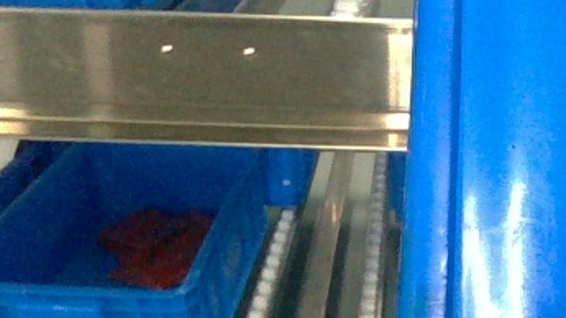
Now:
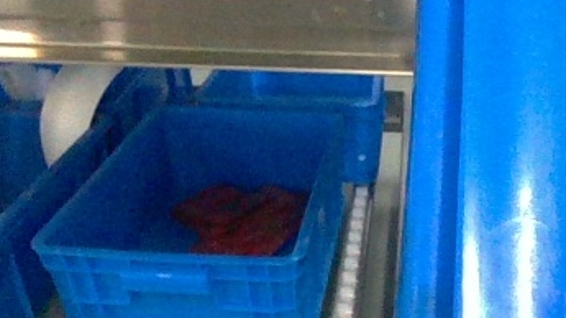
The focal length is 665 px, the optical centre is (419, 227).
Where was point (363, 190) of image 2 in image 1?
[289, 214]
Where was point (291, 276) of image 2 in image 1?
[181, 307]
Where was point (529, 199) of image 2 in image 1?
moved
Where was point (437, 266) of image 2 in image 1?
moved
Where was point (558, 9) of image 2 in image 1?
moved
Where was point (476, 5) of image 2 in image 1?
moved
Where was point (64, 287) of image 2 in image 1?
out of view
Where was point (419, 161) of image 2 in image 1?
moved
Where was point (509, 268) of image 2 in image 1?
moved
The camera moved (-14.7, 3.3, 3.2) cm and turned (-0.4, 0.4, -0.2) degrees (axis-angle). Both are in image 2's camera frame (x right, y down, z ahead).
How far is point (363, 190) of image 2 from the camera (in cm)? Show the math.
Same point in image 1: (289, 214)
Lens distortion: small
Without the rotation = (289, 214) rotated by (0.4, -0.4, 0.2) degrees = (284, 209)
Shift in x = 284 - 363 = -79 px
Pixels from centre = 284 - 419 = -135 px
Depth = (focal length * move right - pixels from centre * move ahead) / shift = (665 * (-14.7) - (-135) * 3.2) / (-79) = (-9775.5 - (-432)) / (-79) = -9343.5 / (-79) = 118.3 cm
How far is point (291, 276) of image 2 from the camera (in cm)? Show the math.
Same point in image 1: (181, 307)
Lens distortion: small
Without the rotation = (181, 307) rotated by (0.4, -0.4, 0.2) degrees = (176, 302)
Shift in x = 176 - 291 = -115 px
Pixels from centre = 176 - 419 = -243 px
Depth = (focal length * move right - pixels from centre * move ahead) / shift = (665 * (-14.7) - (-243) * 3.2) / (-115) = (-9775.5 - (-777.6)) / (-115) = -8997.9 / (-115) = 78.2 cm
